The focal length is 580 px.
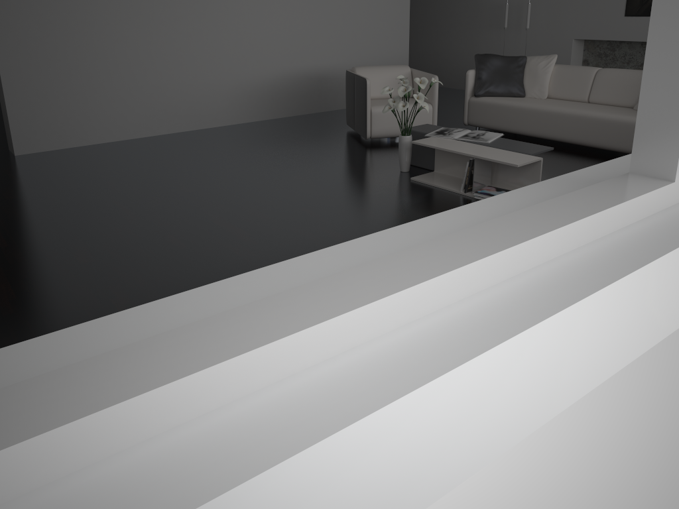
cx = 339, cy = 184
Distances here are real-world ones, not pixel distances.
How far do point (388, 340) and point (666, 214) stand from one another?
0.85 metres

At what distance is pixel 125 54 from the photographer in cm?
604

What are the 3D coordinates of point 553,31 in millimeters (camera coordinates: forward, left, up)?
(8092, -2964, 2121)

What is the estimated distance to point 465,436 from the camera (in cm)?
166

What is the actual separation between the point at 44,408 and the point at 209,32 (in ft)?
20.8

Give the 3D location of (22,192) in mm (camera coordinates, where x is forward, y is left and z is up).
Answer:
(4487, 2433, -62)

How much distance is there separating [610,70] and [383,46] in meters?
3.22

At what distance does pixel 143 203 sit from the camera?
4190mm

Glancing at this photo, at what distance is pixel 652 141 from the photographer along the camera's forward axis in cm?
140

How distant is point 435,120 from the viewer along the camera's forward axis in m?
5.94

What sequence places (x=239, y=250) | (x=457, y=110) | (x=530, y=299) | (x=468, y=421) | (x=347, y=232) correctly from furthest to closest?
(x=457, y=110)
(x=347, y=232)
(x=239, y=250)
(x=468, y=421)
(x=530, y=299)

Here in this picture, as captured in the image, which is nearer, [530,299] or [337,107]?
[530,299]

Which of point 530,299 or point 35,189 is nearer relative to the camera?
point 530,299

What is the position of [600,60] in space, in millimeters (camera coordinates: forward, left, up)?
(7920, -3539, 1681)

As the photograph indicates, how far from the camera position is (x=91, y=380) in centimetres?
67

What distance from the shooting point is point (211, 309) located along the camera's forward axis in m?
0.95

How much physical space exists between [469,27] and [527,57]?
3.06 metres

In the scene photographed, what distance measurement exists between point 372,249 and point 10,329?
2.11 meters

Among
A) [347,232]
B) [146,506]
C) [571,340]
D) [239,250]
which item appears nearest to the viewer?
[146,506]

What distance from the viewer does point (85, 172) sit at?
5.01 metres

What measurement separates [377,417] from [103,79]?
215 inches

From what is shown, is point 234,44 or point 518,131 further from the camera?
point 234,44

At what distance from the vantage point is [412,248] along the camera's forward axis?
102 cm
